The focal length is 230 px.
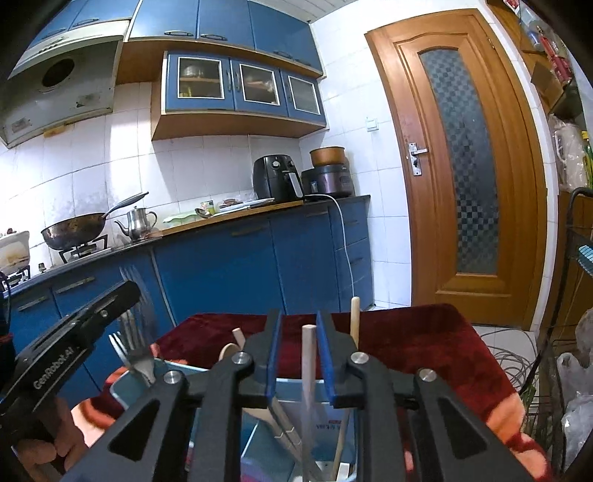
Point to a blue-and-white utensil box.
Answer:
[259,438]

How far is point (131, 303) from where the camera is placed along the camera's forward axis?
134 mm

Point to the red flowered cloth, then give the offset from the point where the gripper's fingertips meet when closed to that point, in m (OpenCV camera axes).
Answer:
[426,341], offset (0.186, 0.085, 0.145)

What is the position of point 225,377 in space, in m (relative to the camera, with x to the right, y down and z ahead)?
(-0.025, 0.041, 0.067)

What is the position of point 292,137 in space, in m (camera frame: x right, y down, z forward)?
(-0.036, -0.924, 1.576)

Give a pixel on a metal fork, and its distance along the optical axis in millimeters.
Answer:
[138, 363], 151 millimeters

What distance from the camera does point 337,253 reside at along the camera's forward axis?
48.16 inches

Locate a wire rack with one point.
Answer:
[578, 260]

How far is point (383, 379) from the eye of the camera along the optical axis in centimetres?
6.6

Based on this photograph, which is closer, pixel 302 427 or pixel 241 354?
pixel 241 354

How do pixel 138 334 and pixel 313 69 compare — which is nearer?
pixel 138 334

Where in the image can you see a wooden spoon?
(228, 350)

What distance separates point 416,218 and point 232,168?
3.667 ft

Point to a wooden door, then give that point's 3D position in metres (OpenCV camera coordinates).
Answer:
(463, 167), at (0.852, -0.462, 0.864)

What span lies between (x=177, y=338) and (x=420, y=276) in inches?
49.26

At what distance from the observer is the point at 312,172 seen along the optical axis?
4.339 feet

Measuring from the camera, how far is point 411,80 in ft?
2.761

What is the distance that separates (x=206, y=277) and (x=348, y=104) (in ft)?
4.516

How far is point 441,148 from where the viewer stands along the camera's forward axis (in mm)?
899

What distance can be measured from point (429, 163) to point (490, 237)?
1.675ft

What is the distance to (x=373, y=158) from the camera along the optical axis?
4.185 ft

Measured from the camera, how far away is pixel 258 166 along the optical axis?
116.8 centimetres

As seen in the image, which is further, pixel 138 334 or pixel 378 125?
pixel 378 125
